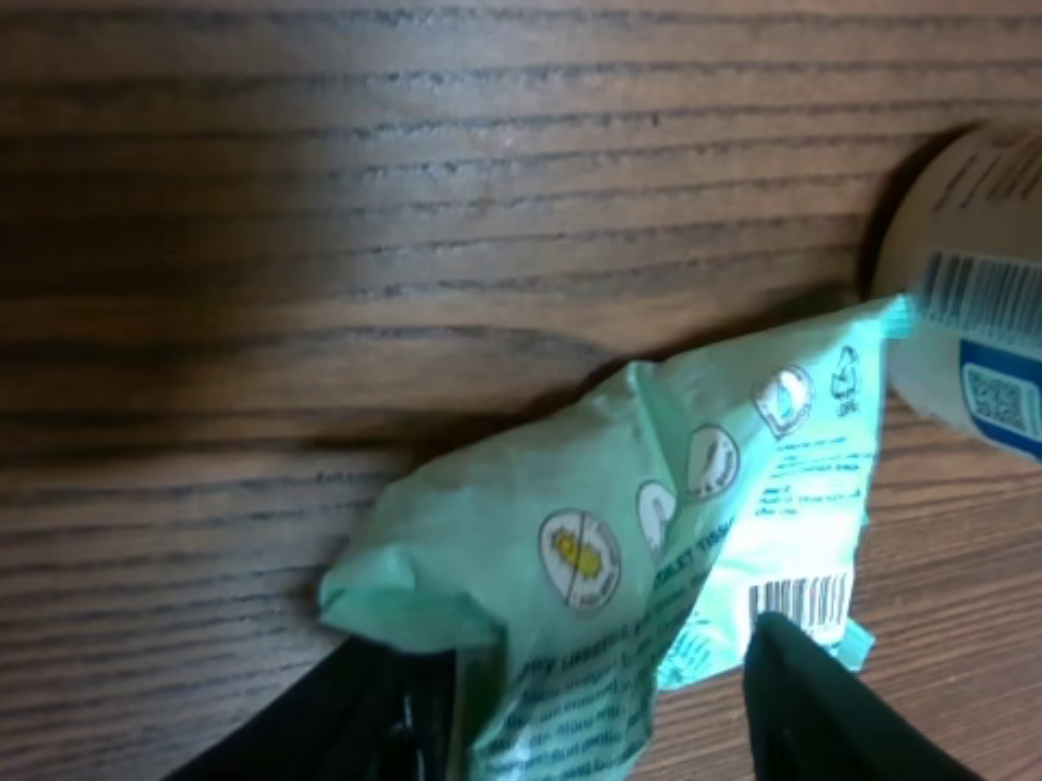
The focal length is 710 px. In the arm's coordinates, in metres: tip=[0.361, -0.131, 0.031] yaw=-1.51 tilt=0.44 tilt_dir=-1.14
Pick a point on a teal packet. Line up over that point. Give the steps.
Teal packet: pixel (532, 554)
Where the gripper would land: (588, 642)
Gap right in the image: about -0.006 m
Gap up in the image: about 0.011 m
Image right, in the arm's axes = (cos(yaw), sin(yaw)) = (cos(-1.51), sin(-1.51)) = (0.061, -0.998)
Image up, in the arm's axes = (-sin(yaw), cos(yaw)) = (0.998, 0.061)
Move = gap right * image right + gap up * image up = -0.006 * (0.061, -0.998) + 0.011 * (0.998, 0.061) = (0.011, 0.007) m
Target = tip + move = (0.361, -0.131) + (0.011, 0.007) = (0.372, -0.124) m
Distance to move = sqrt(0.011^2 + 0.007^2) = 0.013 m
Lined up already (within 0.02 m)? 0.013 < 0.02, so yes
